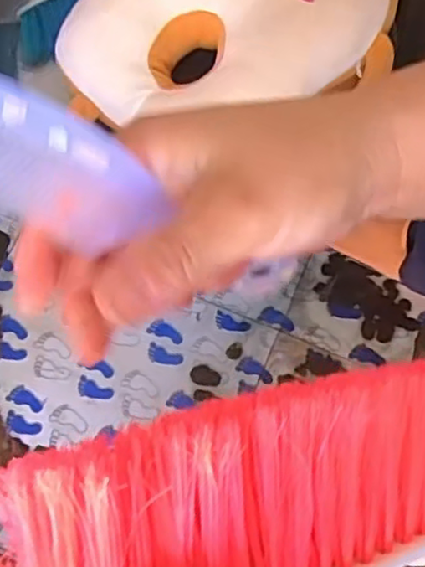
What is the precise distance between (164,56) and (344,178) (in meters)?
0.52

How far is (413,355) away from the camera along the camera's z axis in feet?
2.24

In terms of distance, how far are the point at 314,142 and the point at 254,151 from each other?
0.02m

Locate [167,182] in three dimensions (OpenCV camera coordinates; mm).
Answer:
(-14, -32, 209)

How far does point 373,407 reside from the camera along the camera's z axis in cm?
21.0

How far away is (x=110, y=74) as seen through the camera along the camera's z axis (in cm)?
66.2

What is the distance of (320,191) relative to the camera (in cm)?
20.0

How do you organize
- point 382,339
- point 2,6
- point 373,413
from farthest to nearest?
point 2,6 > point 382,339 > point 373,413

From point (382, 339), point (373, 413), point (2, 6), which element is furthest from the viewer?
point (2, 6)

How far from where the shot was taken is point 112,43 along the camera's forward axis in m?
0.66

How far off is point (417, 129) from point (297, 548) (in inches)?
5.33

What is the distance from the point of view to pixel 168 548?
0.17 m

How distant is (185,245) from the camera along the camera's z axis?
187mm

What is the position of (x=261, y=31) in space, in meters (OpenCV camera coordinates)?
(0.046, -0.237, 0.621)

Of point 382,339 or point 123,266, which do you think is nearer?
point 123,266

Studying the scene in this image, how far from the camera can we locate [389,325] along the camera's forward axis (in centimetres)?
69.4

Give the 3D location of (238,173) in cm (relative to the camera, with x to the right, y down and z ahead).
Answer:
(0.7, -3.2, 19.3)

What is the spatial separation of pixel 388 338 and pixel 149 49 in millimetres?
383

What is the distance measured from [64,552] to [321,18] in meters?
0.57

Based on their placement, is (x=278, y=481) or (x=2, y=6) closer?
(x=278, y=481)

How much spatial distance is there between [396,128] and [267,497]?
0.12 meters

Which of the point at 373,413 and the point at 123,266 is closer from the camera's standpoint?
the point at 123,266

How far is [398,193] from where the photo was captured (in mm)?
229
